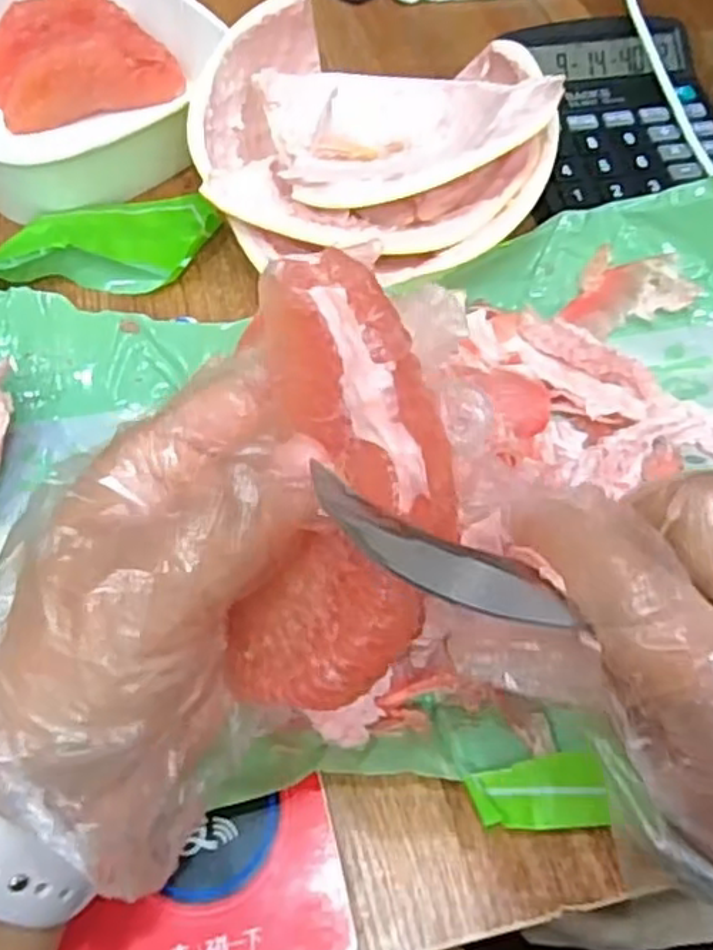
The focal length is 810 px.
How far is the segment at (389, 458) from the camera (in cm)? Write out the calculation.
Opposite edges: (346, 254), (324, 712)
True size ≈ 10.5 cm
Size in the image = √((346 − 324)² + (712 − 254)²) = 459 px
Depth = focal length × true size ÷ size in the image = 810 × 10.5 ÷ 459 = 18.5 cm
